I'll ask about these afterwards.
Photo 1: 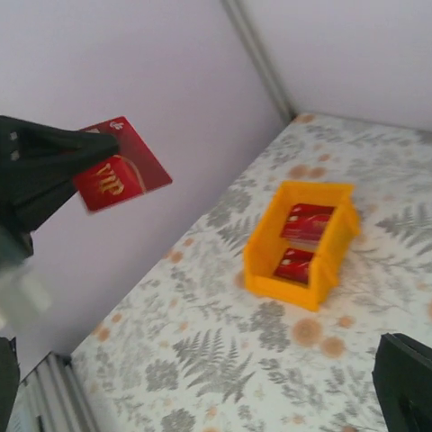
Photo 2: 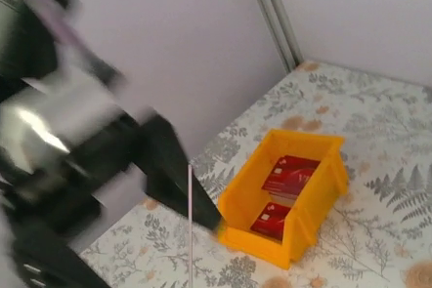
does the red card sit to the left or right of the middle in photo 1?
left
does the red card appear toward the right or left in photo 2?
right
